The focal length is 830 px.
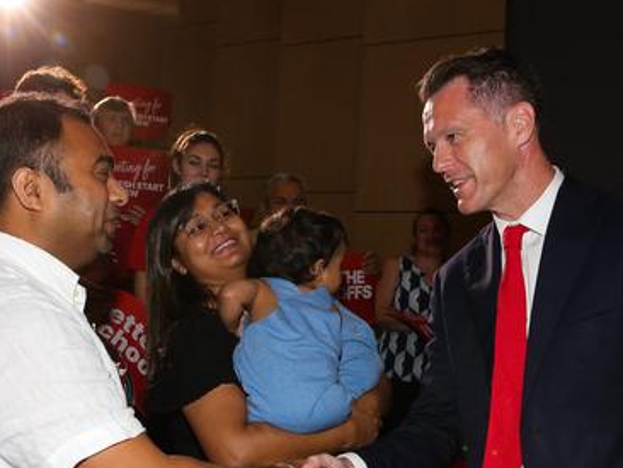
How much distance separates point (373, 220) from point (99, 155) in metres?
5.67

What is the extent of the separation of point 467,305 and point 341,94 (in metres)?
5.70

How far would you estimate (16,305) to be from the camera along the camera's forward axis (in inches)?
49.0

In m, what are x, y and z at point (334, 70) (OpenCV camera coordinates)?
(0.20, -1.46, 7.65)

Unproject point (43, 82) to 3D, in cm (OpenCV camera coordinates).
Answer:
(-101, -57, 314)

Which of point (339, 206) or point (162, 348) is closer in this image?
point (162, 348)

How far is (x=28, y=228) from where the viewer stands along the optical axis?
142 cm

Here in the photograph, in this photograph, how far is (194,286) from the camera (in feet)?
8.73

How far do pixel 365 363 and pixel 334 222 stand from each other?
0.53m

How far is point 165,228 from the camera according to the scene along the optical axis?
269 cm

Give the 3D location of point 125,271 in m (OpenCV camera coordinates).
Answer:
(-0.97, 0.19, 4.29)

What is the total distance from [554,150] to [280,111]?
2.78 metres

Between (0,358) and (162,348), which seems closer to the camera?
(0,358)

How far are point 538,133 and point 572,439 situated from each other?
2.39 ft

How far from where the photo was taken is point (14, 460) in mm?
1193

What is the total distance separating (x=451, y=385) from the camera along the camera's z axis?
87.2 inches

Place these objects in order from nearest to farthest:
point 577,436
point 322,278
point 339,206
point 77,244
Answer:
point 77,244 → point 577,436 → point 322,278 → point 339,206

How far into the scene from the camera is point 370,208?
23.4 ft

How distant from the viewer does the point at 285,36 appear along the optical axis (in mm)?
7976

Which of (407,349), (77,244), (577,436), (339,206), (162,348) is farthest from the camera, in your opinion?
(339,206)

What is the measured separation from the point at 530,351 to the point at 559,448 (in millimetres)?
210

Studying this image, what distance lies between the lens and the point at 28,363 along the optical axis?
1.19 m

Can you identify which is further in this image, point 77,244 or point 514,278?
point 514,278
